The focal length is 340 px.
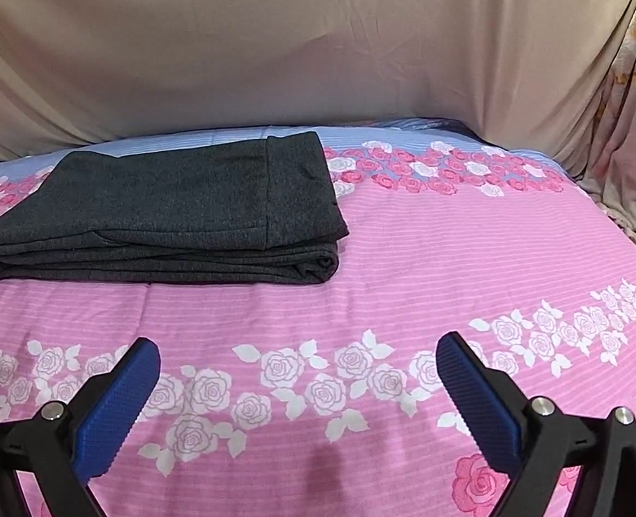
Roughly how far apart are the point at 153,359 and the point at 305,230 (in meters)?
0.127

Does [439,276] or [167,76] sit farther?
[167,76]

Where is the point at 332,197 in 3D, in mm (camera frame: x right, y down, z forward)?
(10, -41, 228)

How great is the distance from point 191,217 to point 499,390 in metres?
0.203

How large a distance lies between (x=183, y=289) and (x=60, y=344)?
9.3 cm

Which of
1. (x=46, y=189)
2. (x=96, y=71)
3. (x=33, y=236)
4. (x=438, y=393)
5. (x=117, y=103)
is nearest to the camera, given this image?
(x=438, y=393)

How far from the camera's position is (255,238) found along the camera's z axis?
20.3 centimetres

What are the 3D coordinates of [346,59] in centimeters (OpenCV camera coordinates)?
(4.0, -25.0, 37.4)

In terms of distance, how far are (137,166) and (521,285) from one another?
0.370 m

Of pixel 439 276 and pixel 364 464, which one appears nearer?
pixel 364 464

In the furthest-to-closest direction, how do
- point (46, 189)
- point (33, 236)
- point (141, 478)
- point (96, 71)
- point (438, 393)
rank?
point (96, 71)
point (46, 189)
point (33, 236)
point (438, 393)
point (141, 478)

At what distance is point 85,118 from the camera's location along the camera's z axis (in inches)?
15.39

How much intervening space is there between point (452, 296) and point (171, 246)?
0.190 meters

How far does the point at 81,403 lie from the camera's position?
2.51 inches

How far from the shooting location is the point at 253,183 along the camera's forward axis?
0.821 ft

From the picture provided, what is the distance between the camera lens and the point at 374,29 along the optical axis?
34.3 cm

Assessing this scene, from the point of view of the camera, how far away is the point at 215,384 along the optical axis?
0.520 feet

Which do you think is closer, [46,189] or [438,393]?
[438,393]

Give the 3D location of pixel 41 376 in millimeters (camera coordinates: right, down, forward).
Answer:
(-159, 73, 139)

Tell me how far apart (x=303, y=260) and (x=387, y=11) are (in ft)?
1.100

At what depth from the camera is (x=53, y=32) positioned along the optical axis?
0.839 ft

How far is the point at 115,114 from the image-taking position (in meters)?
0.393

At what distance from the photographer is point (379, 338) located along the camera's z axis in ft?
0.626
